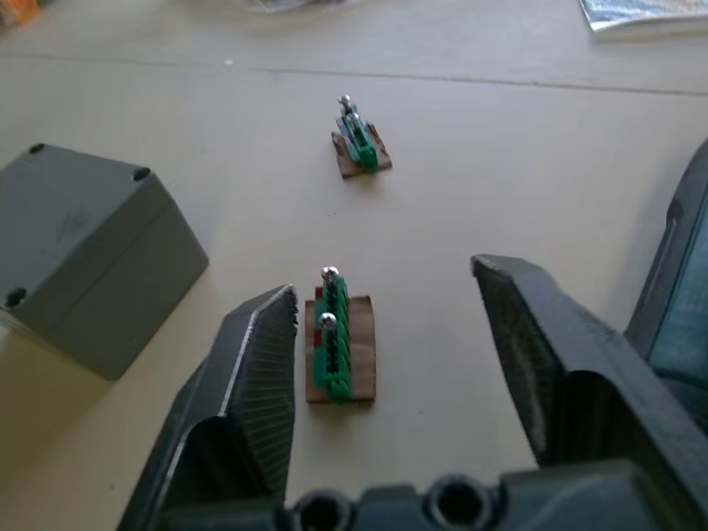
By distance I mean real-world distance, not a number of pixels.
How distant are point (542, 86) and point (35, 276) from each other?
0.276m

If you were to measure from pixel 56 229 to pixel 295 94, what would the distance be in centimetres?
17.7

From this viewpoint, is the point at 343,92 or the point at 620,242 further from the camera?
the point at 343,92

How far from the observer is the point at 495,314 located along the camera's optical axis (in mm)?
99

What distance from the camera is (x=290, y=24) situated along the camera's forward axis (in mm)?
336

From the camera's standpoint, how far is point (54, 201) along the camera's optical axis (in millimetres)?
155

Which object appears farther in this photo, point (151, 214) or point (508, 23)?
point (508, 23)

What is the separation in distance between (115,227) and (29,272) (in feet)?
0.096

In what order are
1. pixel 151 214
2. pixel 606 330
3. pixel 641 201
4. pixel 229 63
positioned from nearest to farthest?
pixel 606 330
pixel 151 214
pixel 641 201
pixel 229 63

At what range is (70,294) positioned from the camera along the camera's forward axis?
0.468 feet

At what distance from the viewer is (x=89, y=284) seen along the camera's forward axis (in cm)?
14.8

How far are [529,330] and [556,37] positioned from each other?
0.293 metres

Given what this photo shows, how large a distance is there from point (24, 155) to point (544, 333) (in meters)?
0.207

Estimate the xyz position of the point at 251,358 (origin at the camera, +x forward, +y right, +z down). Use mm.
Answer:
(75, -18, 17)

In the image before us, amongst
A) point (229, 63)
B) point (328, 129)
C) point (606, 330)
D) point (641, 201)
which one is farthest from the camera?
point (229, 63)

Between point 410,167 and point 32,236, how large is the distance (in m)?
0.168

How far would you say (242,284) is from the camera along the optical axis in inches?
7.76

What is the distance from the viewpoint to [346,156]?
0.766 feet

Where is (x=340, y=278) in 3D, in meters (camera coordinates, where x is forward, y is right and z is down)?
(0.168, -0.006, 0.006)

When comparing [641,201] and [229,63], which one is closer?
[641,201]

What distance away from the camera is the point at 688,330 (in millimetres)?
129

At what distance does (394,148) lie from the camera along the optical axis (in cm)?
23.9

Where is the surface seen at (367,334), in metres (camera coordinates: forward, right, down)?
(0.161, 0.005, 0.027)
